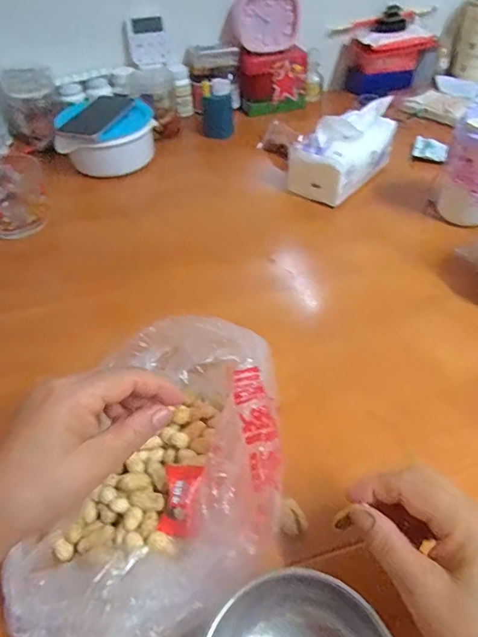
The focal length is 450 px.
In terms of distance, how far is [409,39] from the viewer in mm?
944

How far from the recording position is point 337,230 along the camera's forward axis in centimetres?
62.5

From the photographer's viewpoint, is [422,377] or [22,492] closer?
[22,492]

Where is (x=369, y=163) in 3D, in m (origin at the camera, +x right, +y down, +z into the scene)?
(0.195, -0.233, 0.668)

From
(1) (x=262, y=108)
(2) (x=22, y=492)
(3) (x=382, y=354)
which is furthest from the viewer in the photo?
(1) (x=262, y=108)

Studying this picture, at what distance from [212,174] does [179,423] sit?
50.0 cm

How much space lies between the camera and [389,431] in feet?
1.328

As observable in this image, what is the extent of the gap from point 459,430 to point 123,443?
30.1cm

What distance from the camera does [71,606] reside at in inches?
11.40

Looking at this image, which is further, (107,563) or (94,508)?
(94,508)

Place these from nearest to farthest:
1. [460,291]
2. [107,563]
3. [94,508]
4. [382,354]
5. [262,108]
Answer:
[107,563], [94,508], [382,354], [460,291], [262,108]

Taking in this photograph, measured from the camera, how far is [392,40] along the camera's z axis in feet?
3.160

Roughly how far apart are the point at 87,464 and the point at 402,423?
0.283 meters

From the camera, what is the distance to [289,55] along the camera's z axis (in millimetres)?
873

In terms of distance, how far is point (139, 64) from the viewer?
87.2 cm

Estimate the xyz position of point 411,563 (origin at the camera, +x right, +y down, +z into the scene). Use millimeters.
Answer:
(96, 136, 248)

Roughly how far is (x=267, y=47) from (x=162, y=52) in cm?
20.6

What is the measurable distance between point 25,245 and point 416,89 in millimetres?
906

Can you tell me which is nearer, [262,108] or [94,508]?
[94,508]

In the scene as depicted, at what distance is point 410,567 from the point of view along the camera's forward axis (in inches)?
9.72

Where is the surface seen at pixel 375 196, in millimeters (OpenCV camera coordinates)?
(212, -190, 696)

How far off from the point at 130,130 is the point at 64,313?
34.0 centimetres

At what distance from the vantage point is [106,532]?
1.101 feet
